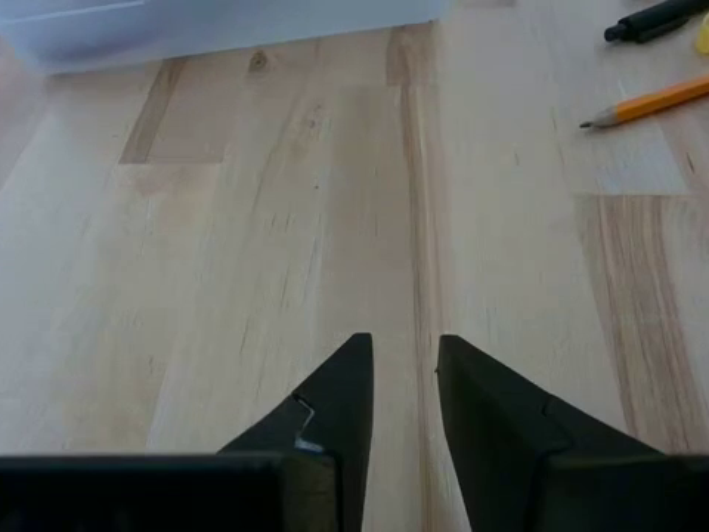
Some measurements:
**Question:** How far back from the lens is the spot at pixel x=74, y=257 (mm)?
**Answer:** Maybe 173 mm.

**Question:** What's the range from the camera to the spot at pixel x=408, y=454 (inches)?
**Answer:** Looks like 5.2 in.

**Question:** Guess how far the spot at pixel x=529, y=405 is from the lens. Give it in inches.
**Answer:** About 2.8 in.

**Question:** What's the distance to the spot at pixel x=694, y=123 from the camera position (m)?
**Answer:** About 0.193 m.

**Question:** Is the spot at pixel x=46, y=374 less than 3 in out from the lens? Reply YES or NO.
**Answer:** NO

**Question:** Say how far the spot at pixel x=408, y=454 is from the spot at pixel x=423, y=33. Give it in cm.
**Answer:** Around 19.9 cm.

